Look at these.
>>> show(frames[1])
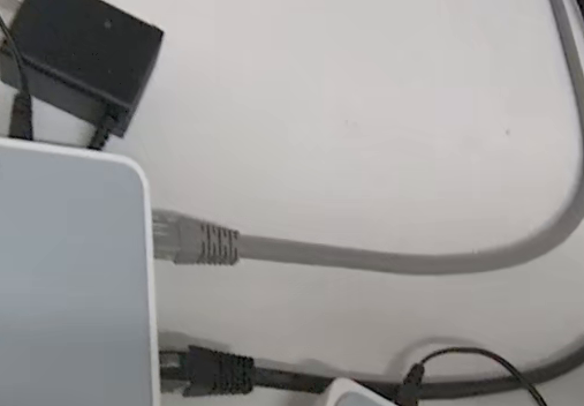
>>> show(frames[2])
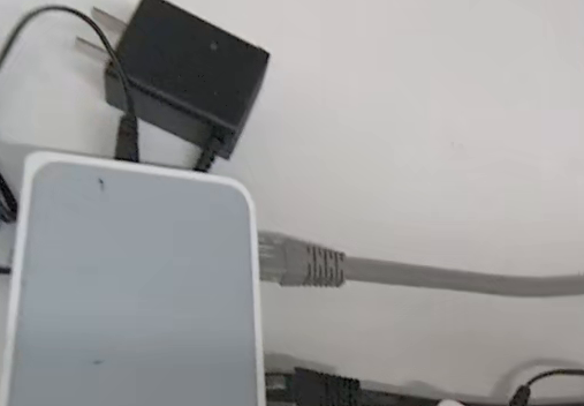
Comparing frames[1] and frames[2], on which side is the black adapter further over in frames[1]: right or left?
Left.
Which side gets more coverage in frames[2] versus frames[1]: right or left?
Left.
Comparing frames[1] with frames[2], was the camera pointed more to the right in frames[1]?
Yes.
